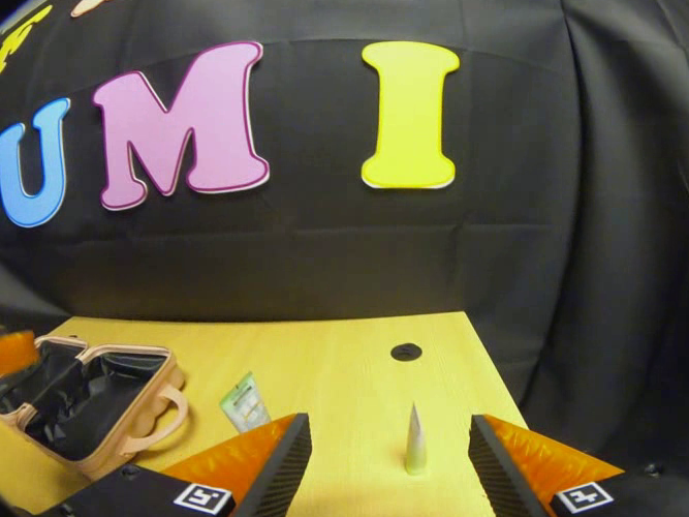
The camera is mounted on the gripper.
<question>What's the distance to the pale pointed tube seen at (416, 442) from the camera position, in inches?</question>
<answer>10.7 inches</answer>
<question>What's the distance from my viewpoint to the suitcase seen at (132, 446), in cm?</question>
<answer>28.5 centimeters</answer>
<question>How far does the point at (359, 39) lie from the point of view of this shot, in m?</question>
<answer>0.447 meters</answer>
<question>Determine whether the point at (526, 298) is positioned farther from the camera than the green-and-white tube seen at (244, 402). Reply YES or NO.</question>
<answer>YES</answer>
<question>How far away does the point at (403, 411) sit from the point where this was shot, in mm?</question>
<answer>397 millimeters</answer>
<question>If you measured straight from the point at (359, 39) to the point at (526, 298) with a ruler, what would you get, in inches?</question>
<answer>26.1 inches</answer>
